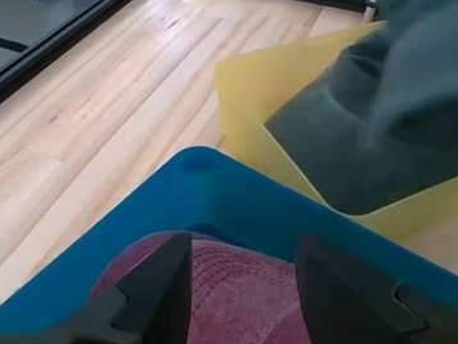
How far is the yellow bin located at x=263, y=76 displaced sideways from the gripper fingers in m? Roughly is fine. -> right by 0.04
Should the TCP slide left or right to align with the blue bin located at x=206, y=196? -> left
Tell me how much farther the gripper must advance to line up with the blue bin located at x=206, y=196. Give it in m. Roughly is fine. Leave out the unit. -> 0.19
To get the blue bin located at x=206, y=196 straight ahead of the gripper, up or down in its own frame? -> down
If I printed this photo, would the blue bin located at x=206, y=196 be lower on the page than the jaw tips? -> no
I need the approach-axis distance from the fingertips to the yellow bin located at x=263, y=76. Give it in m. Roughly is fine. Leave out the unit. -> 0.30
